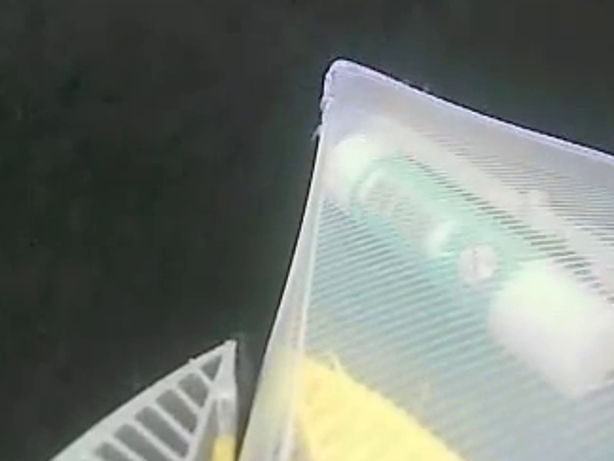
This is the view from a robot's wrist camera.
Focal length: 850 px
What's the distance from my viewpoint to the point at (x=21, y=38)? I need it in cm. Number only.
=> 27.0
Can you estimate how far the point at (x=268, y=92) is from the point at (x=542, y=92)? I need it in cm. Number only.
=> 9.6
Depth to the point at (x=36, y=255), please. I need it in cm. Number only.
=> 26.6
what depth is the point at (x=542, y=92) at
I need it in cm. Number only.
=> 29.4
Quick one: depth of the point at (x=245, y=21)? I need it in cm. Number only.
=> 28.1
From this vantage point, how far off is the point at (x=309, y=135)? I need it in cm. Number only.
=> 28.2
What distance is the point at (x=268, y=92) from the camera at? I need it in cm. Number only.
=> 28.0
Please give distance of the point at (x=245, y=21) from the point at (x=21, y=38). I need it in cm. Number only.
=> 6.8
